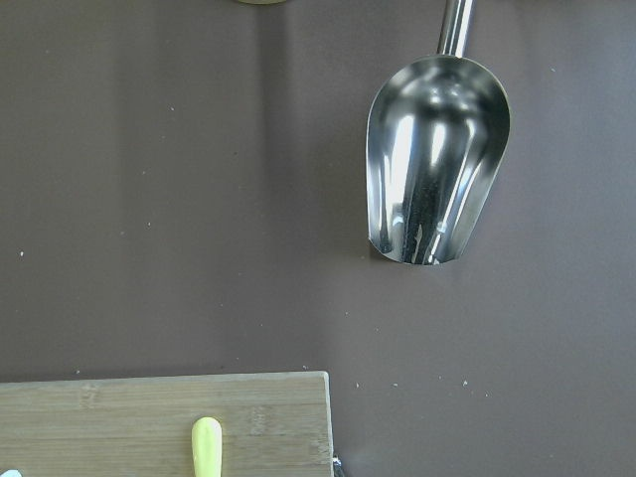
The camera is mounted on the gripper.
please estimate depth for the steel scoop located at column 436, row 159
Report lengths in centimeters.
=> It's roughly 33.0 cm from the lens.
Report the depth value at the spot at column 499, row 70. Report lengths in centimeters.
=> About 35.4 cm from the camera.
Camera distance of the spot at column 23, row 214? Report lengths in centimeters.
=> I'd say 38.7 cm.
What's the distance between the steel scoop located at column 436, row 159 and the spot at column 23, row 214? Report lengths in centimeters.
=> 34.1 cm or so.
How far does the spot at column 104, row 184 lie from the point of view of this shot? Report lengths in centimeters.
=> Its depth is about 38.1 cm.
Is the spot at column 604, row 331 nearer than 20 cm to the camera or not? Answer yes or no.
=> no
